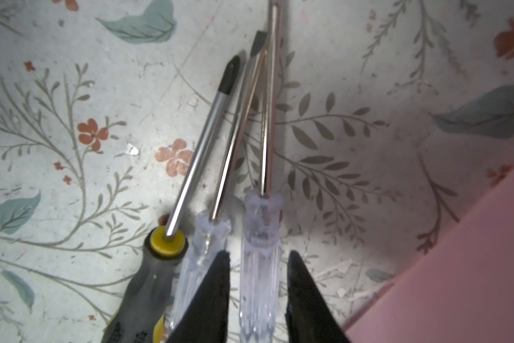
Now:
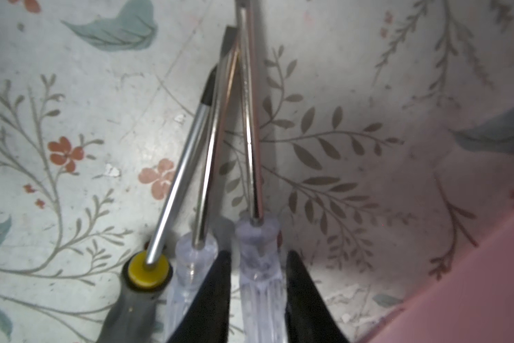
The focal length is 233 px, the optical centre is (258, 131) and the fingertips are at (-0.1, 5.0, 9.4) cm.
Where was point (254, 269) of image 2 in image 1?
[259, 238]
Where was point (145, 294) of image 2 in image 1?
[168, 261]
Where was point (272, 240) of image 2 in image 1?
[276, 211]
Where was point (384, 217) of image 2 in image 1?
[374, 194]
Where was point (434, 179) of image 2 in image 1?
[418, 158]
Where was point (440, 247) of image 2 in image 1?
[426, 223]
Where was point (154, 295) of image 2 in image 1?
[176, 262]
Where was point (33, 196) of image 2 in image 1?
[61, 172]
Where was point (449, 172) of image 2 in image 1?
[431, 153]
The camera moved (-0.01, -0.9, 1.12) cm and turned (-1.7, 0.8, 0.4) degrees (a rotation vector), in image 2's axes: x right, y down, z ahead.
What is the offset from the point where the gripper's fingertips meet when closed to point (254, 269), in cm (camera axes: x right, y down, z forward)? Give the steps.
In image 1: (259, 238)
Lens distortion: small
Without the rotation = (259, 238) rotated by (1.7, -0.8, -0.4) degrees = (256, 230)
Disparity in y = 230 - 269 = -39 px
Pixels from centre = 230 - 131 = 99 px
Depth = (focal length * move down - pixels from centre * move ahead) / disparity = (233 * (-0.9) - 99 * 1.12) / (-39) = (-209.7 - 110.88) / (-39) = -320.58 / (-39) = 8.2 cm
Right of the camera ~ -0.2 cm
Down from the camera ~ 4.6 cm
From the fingertips = (right, down, depth) - fingertips = (-0.2, 4.6, 8.2) - (-0.1, 5.0, 9.4) = (-0.1, -0.4, -1.2) cm
If I closed now, would that point be between the fingertips? yes
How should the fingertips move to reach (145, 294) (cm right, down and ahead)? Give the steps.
In image 1: (168, 261)
Lens distortion: small
Without the rotation = (168, 261) rotated by (1.7, -0.8, -0.4) degrees = (167, 253)
Disparity in y = 253 - 294 = -41 px
Pixels from centre = 253 - 131 = 122 px
Depth = (focal length * move down - pixels from centre * move ahead) / disparity = (233 * (-0.9) - 122 * 1.12) / (-41) = (-209.7 - 136.64) / (-41) = -346.34 / (-41) = 8.4 cm
Right of the camera ~ -4.1 cm
Down from the camera ~ 5.5 cm
From the fingertips = (right, down, depth) - fingertips = (-4.1, 5.5, 8.4) - (-0.1, 5.0, 9.4) = (-4.0, 0.5, -1.0) cm
If I closed now, would that point be between the fingertips? maybe
